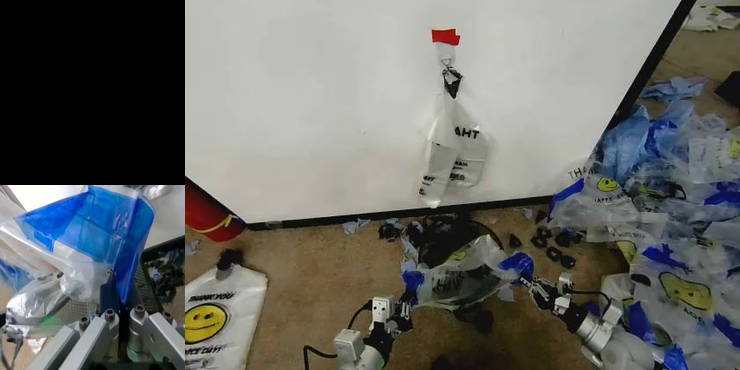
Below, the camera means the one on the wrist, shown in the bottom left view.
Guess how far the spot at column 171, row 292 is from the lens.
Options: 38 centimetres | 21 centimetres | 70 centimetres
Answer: 38 centimetres
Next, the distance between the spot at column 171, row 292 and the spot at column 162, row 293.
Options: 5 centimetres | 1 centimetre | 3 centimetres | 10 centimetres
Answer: 3 centimetres
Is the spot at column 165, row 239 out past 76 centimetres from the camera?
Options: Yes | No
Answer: No
